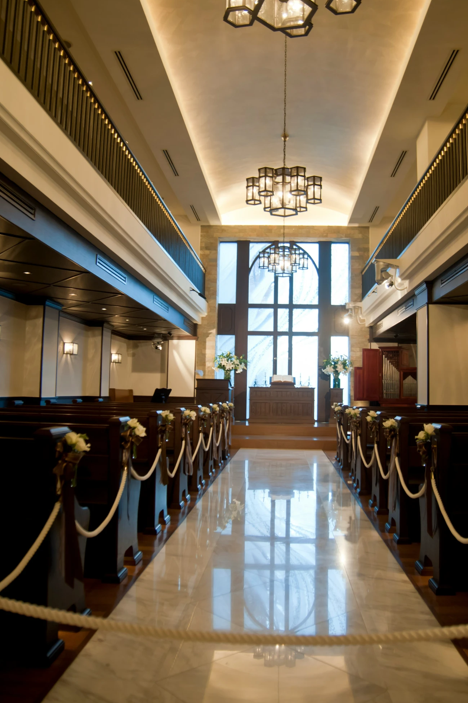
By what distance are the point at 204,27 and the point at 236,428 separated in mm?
8213

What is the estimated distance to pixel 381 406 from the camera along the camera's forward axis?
10414 mm

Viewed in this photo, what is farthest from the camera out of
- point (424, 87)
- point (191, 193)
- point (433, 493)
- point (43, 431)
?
point (191, 193)

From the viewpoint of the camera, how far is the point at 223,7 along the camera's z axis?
302 inches

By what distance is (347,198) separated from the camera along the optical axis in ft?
48.4

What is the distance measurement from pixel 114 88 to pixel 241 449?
7246mm

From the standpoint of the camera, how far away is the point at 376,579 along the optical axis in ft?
11.4

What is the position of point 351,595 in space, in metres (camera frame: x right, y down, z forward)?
(0.71, 1.47, 3.21)

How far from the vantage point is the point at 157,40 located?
768cm

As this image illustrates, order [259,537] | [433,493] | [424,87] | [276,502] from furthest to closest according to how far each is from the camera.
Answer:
[424,87], [276,502], [259,537], [433,493]

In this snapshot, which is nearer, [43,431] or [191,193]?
[43,431]

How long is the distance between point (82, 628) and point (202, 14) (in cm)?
811

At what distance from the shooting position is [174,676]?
2309 millimetres

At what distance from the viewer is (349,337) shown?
611 inches

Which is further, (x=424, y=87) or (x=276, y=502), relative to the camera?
(x=424, y=87)

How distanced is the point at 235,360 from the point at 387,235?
5.49 meters

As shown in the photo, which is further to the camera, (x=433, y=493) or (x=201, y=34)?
(x=201, y=34)

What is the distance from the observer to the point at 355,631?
8.90 ft

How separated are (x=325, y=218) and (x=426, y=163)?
6.94 metres

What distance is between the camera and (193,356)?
611 inches

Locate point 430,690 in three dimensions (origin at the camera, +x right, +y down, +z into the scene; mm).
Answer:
(814, 1400, 2199)

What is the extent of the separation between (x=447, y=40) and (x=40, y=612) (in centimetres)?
808

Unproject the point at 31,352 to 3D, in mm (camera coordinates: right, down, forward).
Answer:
(-3383, 8, 8987)
